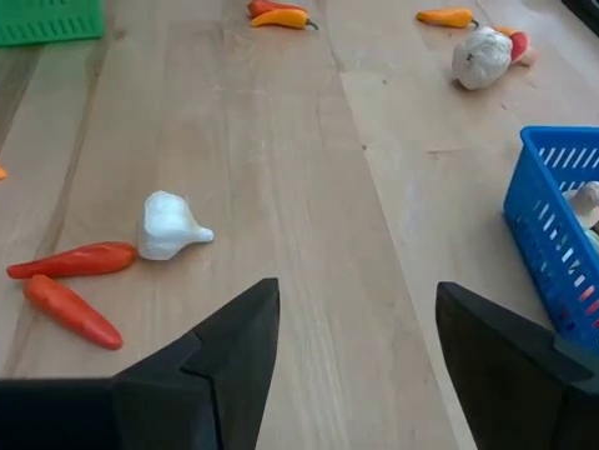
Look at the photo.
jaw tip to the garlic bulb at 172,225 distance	13 cm
